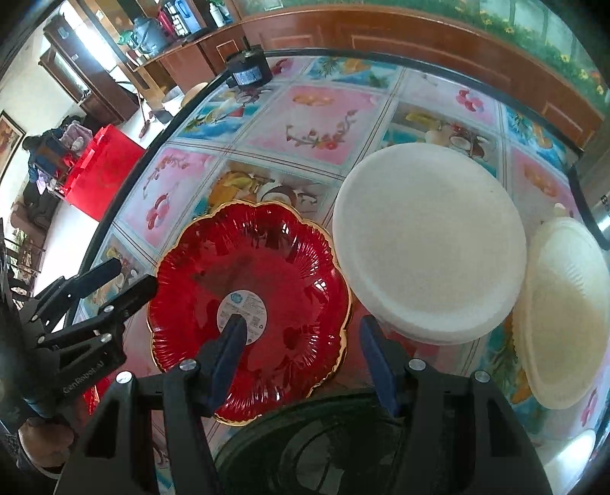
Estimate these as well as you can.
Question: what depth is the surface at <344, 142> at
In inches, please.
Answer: It's about 8.1 in away.

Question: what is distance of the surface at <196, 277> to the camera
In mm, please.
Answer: Its depth is about 189 mm.

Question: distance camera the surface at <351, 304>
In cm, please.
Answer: 13.3 cm or so.

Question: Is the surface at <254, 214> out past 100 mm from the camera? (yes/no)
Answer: yes

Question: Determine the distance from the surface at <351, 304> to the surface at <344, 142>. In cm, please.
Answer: That's roughly 15.7 cm.

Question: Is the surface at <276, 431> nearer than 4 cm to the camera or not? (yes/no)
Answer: no

